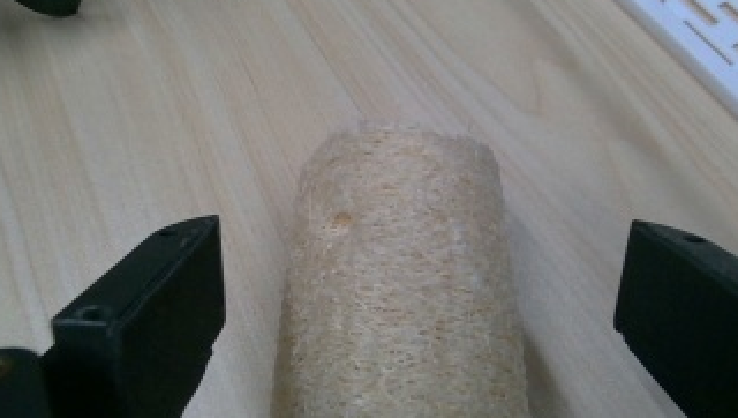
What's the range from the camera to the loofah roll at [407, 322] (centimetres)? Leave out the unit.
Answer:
8.3
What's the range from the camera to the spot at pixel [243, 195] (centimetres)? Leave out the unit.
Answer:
14.7
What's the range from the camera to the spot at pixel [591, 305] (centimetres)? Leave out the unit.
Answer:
13.1
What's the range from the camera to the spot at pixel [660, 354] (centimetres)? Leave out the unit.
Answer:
8.3
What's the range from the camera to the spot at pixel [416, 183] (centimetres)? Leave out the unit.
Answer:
9.5
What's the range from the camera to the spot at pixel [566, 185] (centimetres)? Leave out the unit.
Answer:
14.6
